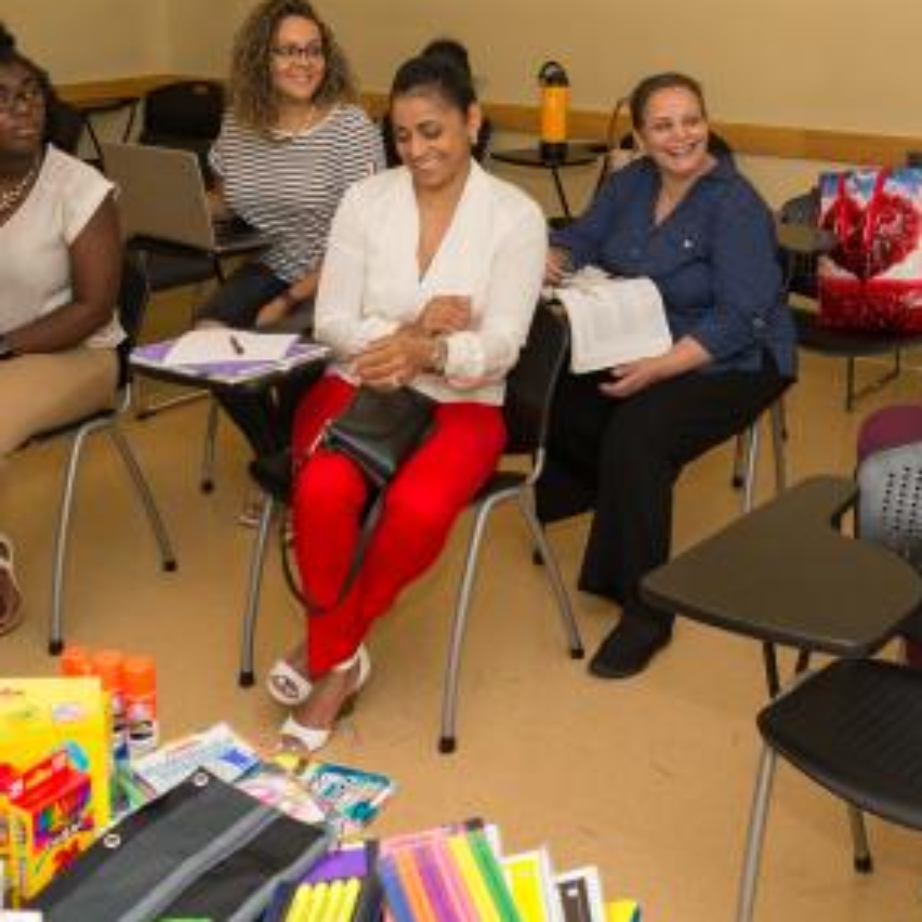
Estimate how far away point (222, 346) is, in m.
3.236
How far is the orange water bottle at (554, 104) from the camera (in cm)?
589.1
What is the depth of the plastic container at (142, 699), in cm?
164.1
